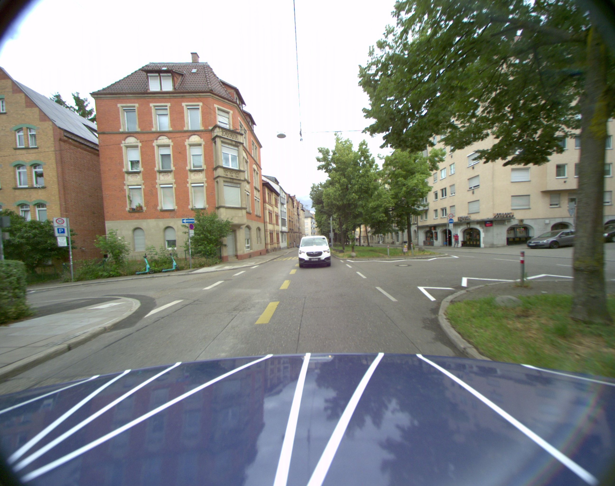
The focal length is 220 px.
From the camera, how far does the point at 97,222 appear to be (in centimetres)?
2009

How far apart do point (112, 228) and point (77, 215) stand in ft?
12.7

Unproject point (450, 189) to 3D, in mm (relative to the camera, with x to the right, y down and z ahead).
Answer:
(19223, -7592, 29345)

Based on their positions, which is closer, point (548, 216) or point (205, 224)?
point (205, 224)

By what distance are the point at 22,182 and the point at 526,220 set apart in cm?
4579

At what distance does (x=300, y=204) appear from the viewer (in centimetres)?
7670

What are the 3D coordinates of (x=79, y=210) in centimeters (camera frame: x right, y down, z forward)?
(-1969, -296, 1858)

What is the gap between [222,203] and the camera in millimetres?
17230

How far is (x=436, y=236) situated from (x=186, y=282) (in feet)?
112

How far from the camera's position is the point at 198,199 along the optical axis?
17.9 metres

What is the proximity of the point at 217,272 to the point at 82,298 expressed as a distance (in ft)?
19.0

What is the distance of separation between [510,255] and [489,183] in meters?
15.6

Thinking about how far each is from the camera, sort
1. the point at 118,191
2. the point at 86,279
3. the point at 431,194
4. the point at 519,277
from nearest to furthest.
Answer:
the point at 519,277
the point at 86,279
the point at 118,191
the point at 431,194

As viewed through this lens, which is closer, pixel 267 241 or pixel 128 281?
pixel 128 281

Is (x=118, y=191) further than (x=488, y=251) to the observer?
Yes

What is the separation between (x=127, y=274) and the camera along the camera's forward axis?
47.2 feet

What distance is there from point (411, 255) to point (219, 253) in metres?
14.6

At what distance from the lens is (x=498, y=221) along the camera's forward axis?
871 inches

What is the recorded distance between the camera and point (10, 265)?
5810 millimetres

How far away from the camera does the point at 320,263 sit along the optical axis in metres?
11.1

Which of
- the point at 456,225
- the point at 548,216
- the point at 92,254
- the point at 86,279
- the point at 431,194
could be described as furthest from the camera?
the point at 431,194

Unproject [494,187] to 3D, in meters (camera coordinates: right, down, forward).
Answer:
(18.94, -5.91, 21.99)

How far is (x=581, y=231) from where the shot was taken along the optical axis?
9.53 feet
